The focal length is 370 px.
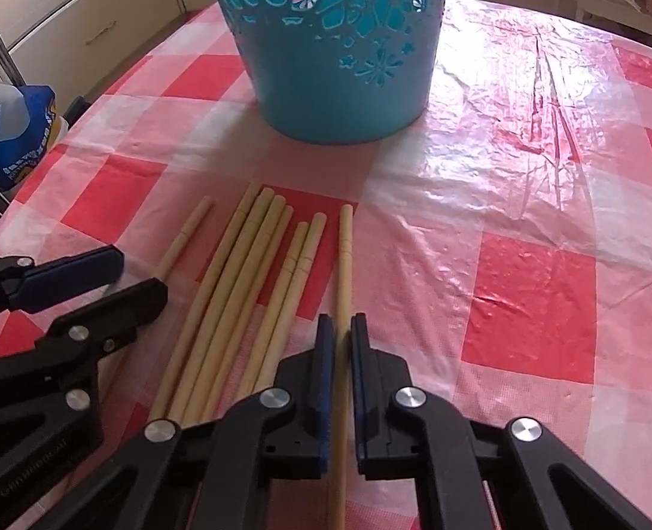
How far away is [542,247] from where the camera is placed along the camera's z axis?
13.5 centimetres

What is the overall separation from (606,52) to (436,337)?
0.921 feet

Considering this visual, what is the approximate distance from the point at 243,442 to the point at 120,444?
9.1 centimetres

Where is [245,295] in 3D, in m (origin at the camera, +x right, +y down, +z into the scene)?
(-0.031, 0.012, 0.141)

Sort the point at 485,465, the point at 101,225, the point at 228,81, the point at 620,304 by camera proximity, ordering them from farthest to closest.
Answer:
the point at 228,81 > the point at 101,225 > the point at 620,304 > the point at 485,465

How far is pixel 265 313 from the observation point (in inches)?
5.45

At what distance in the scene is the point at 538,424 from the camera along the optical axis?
0.07 metres

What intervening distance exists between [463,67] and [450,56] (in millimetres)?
15

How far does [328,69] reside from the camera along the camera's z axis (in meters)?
0.14

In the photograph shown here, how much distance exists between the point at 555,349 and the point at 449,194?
80 millimetres

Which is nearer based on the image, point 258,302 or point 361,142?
point 258,302

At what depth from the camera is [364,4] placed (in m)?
0.11

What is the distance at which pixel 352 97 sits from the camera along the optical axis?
151 millimetres

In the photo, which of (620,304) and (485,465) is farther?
(620,304)

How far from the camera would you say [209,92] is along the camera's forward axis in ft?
0.69

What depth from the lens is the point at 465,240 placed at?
0.467ft

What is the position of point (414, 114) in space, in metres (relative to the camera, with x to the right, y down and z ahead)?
(0.045, -0.077, 0.174)

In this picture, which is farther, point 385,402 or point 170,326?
point 170,326

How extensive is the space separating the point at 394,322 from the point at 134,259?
0.12m

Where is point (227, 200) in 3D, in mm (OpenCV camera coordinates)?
(-47, -30, 166)

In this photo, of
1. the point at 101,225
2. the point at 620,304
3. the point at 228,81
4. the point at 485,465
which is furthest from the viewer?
the point at 228,81

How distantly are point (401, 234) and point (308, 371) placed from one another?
75 millimetres

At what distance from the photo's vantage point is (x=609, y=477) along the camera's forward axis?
0.282 ft
